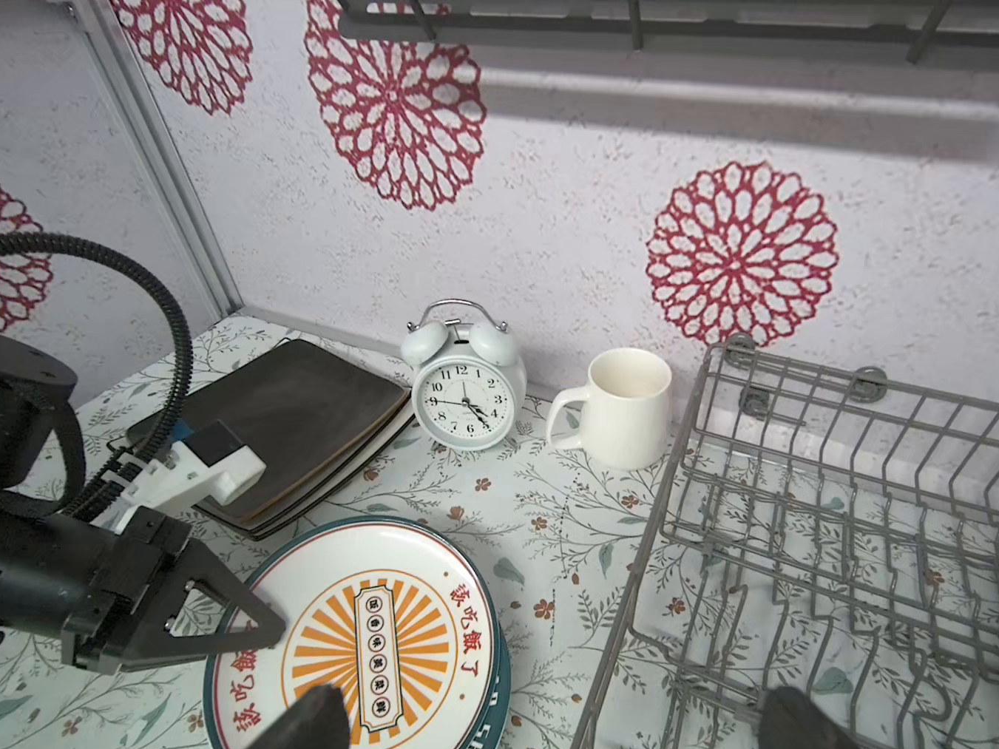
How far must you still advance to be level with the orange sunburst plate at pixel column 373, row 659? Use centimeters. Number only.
18.2
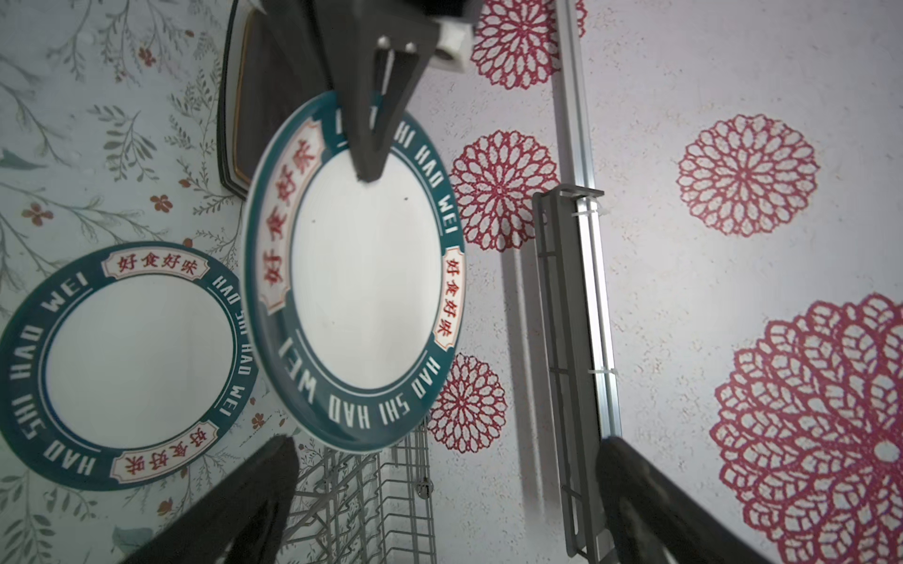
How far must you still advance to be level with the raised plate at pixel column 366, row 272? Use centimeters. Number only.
10.7
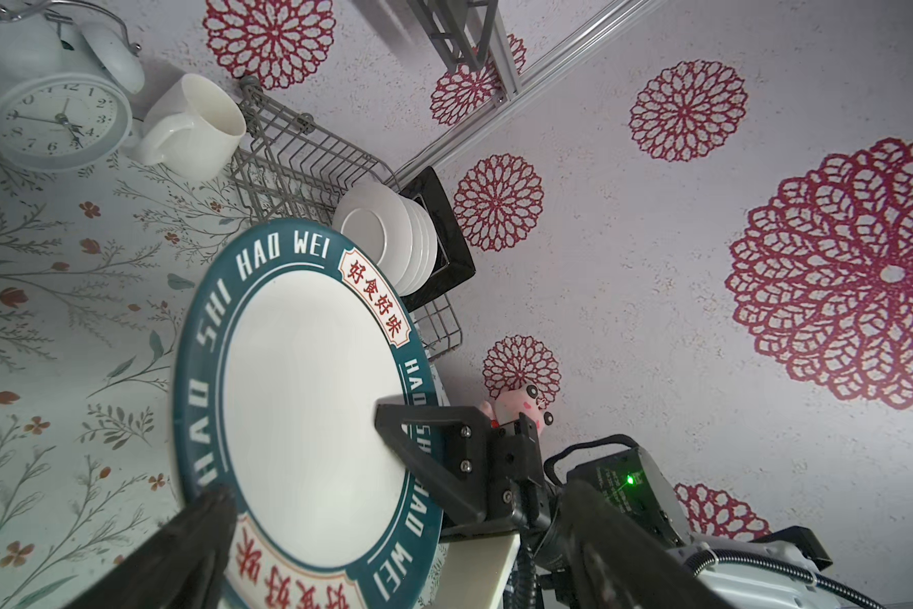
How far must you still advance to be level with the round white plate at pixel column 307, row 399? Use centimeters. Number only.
6.4
